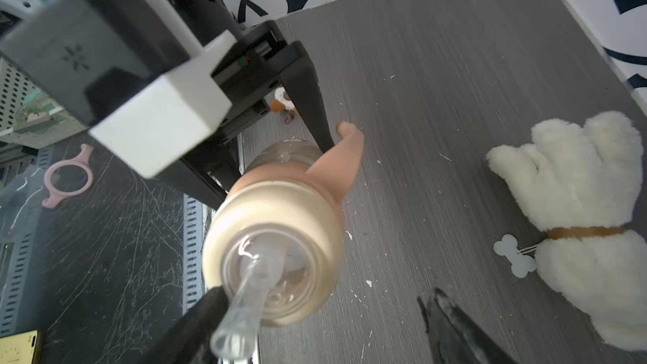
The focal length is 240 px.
Find the left/right offset of the bottle at [272, 254] relative to the tips of the gripper. No need to be exact.
Left by 1 inch

how much to nudge the hand left or right for the cream plush dog at [572, 176]
No need to be exact.
Right by 11 inches

How far must the jaws travel forward to reach the level of the cream plush dog at [572, 176]? No need to be exact.
8 inches

